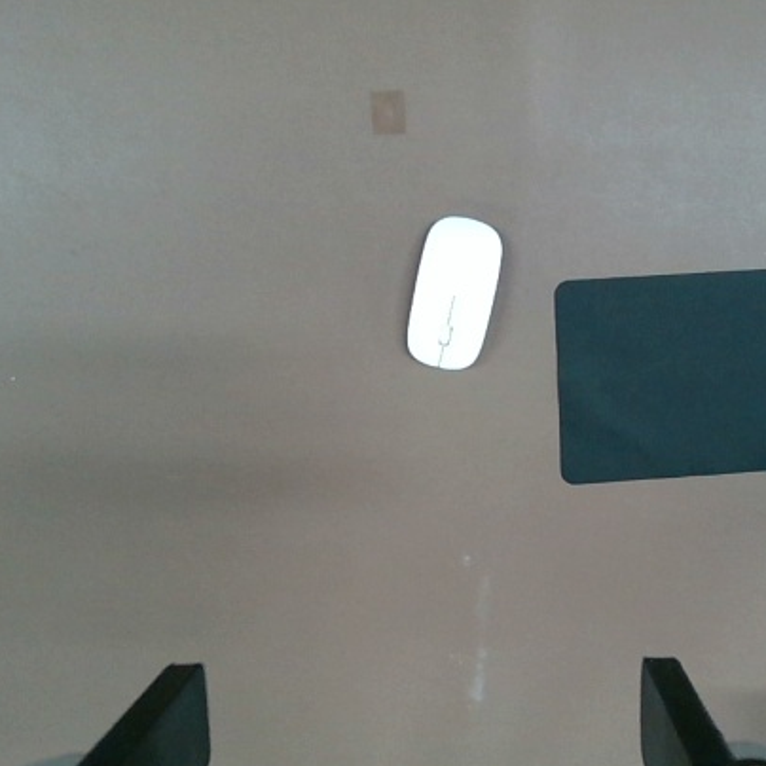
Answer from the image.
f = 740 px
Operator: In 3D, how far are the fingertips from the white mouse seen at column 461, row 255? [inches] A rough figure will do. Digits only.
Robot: 16
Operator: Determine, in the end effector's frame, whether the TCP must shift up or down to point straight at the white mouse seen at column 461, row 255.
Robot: up
